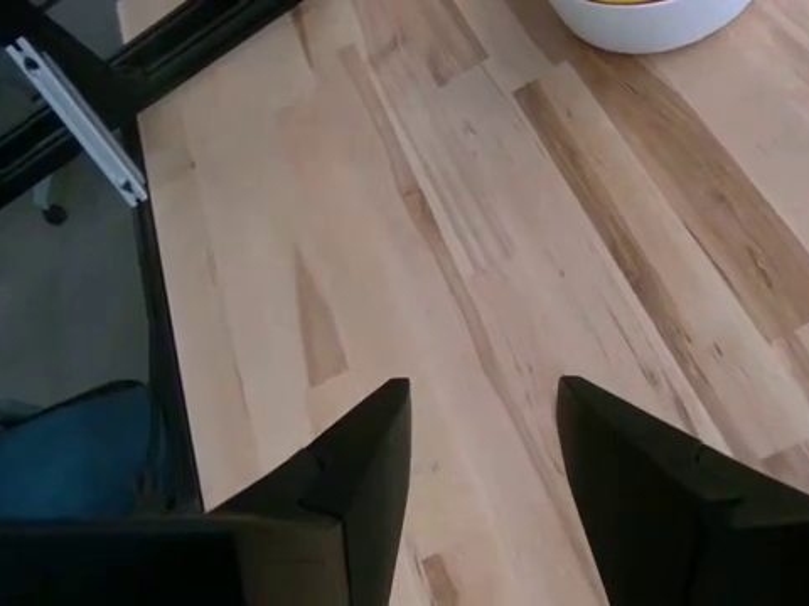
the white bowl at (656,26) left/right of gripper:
Right
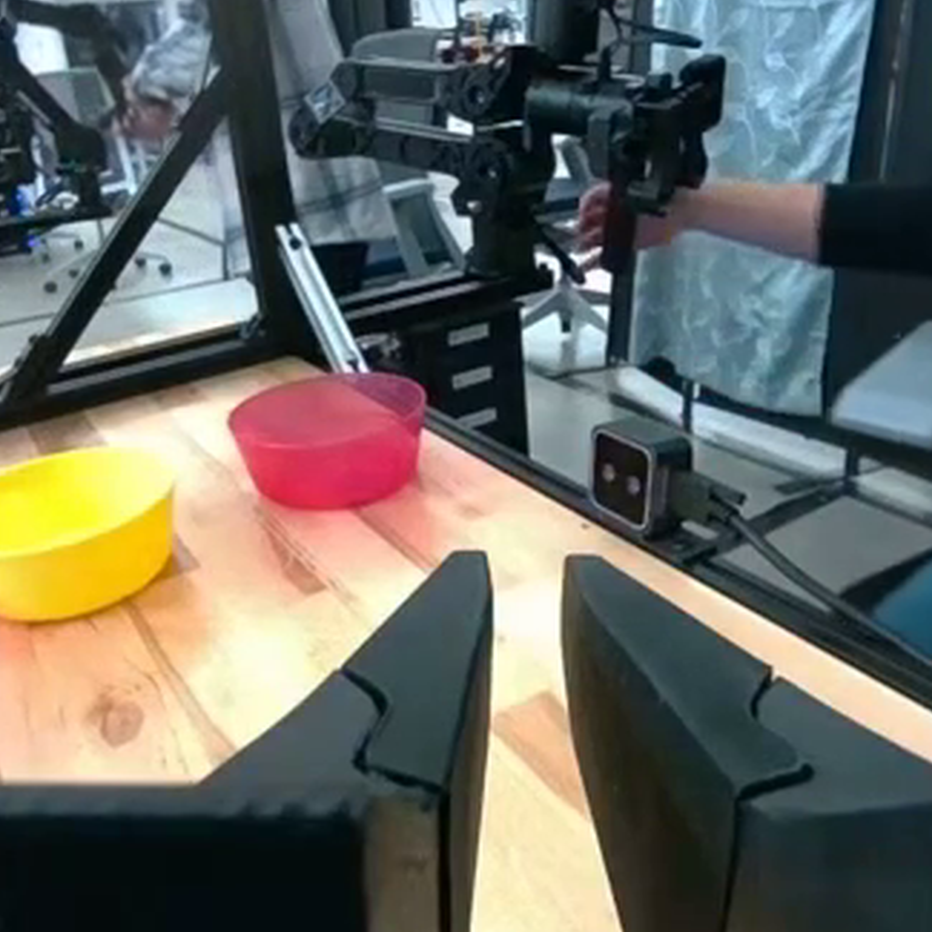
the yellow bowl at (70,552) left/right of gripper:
Left
